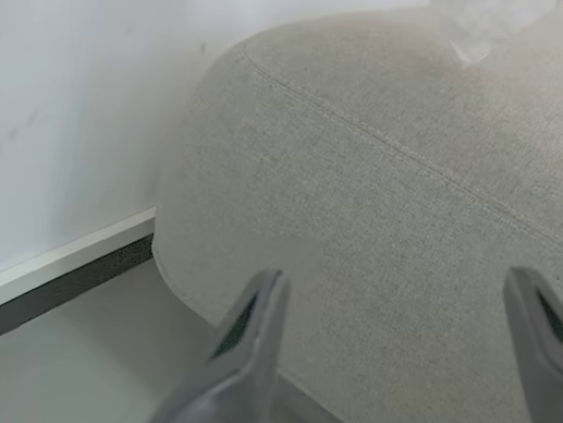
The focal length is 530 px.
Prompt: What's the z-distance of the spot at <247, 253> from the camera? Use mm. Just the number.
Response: 423

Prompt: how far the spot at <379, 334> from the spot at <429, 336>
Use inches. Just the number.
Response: 1.5

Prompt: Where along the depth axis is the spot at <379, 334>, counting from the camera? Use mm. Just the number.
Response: 364

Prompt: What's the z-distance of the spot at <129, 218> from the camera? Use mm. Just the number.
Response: 634

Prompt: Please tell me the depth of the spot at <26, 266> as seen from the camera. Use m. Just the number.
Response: 0.549

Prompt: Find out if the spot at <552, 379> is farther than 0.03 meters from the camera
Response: yes

